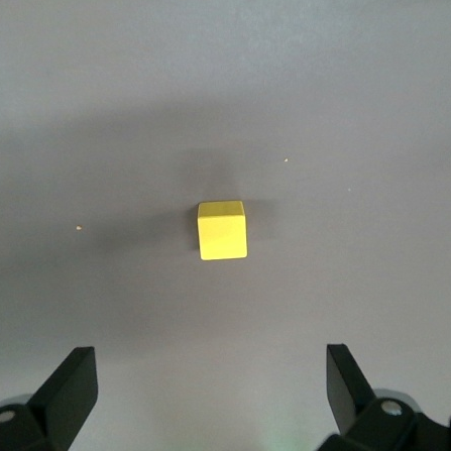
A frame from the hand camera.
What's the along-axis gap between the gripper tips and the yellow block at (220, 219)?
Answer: 25.0 centimetres in the pointing direction.
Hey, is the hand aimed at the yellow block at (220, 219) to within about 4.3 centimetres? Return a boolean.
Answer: true
